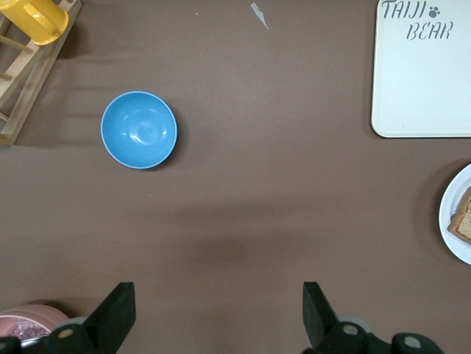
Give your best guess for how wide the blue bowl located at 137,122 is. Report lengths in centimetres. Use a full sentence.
To fit around the blue bowl located at 137,122, the fingers should spread 12.9 centimetres.
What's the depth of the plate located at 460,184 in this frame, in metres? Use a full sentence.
Relative to the camera, the plate located at 460,184 sits at a depth of 0.534 metres.
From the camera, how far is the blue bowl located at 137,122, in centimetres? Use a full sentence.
In this image, the depth of the blue bowl located at 137,122 is roughly 52.8 centimetres.
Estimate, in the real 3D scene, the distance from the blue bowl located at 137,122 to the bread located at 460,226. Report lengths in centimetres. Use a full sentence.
Taking depth into account, the blue bowl located at 137,122 and the bread located at 460,226 are 63.0 centimetres apart.
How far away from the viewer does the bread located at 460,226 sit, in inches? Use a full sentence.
Seen from the camera, the bread located at 460,226 lies at a depth of 20.7 inches.
